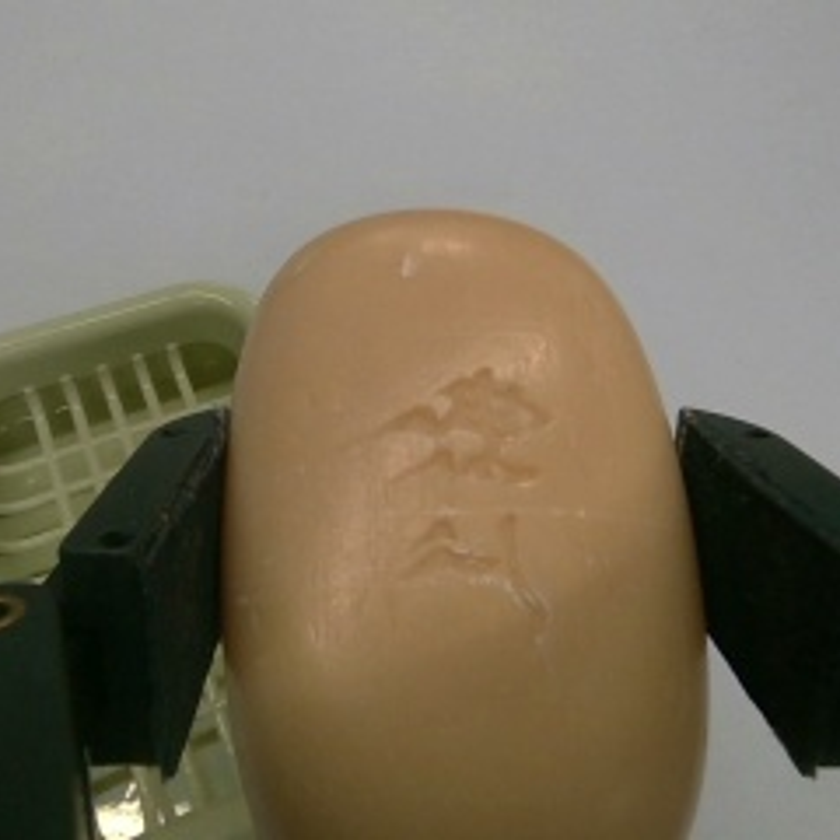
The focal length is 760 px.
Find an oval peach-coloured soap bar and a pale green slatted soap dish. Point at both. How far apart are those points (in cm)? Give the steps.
Oval peach-coloured soap bar: pixel (463, 624), depth ~ 7.3 cm
Pale green slatted soap dish: pixel (36, 407), depth ~ 18.3 cm
Offset across the image ~ 9.3 cm
Depth offset = 18.3 - 7.3 = 11.0 cm
Distance = sqrt(offset across the image**2 + depth offset**2) = sqrt(9.3**2 + 11.0**2) = 14.4 cm
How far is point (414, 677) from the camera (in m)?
0.072
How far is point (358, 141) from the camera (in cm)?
26.7
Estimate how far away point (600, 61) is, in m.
0.303
